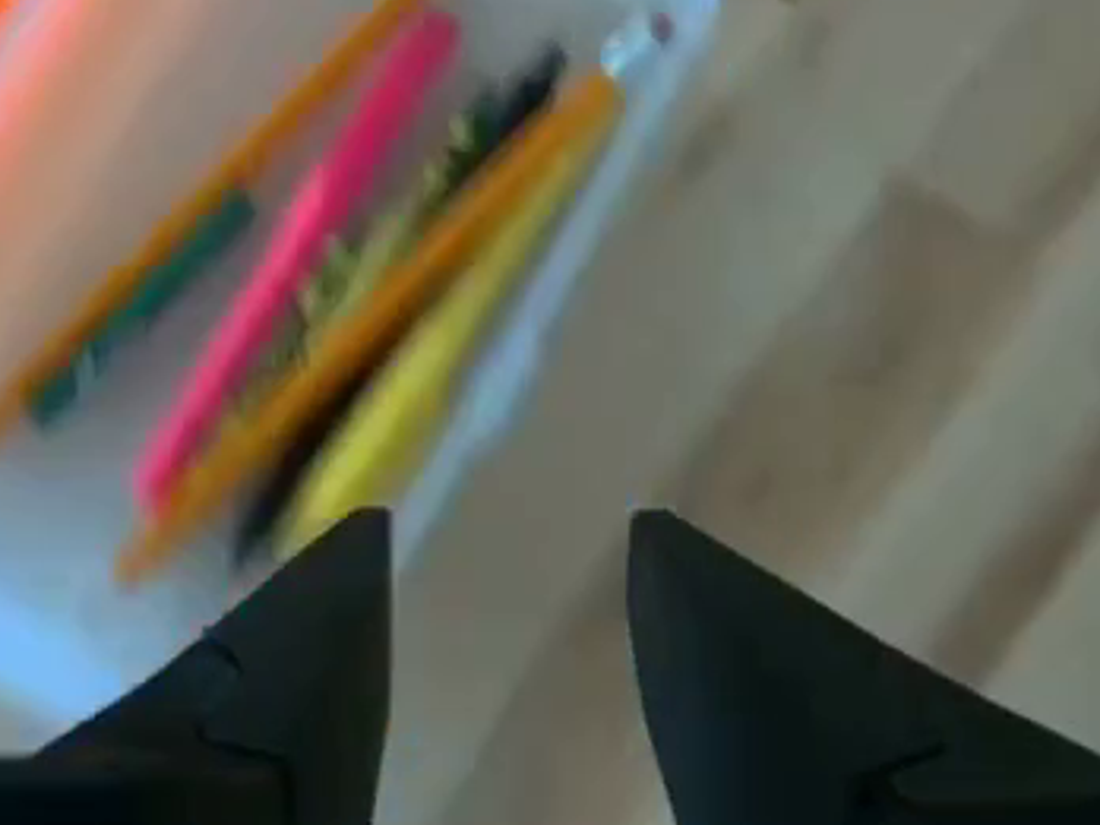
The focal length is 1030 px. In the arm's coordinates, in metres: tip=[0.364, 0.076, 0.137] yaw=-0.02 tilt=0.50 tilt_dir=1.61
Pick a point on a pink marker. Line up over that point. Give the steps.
Pink marker: pixel (336, 188)
Where the gripper would land: (494, 553)
Error right in the picture ~ -0.036 m
Error up in the picture ~ 0.084 m
Picture right, in the arm's axes = (cos(yaw), sin(yaw)) = (cos(-0.02), sin(-0.02)) = (1.000, -0.020)
Picture up, in the arm's axes = (-sin(yaw), cos(yaw)) = (0.020, 1.000)
Move = error right * picture right + error up * picture up = -0.036 * (1.000, -0.020) + 0.084 * (0.020, 1.000) = (-0.034, 0.085) m
New position = tip + move = (0.364, 0.076) + (-0.034, 0.085) = (0.330, 0.161) m
Length of the move = sqrt((-0.034)**2 + 0.085**2) = 0.092 m
Lined up to begin with (within 0.02 m)? 0.092 >= 0.02, so no
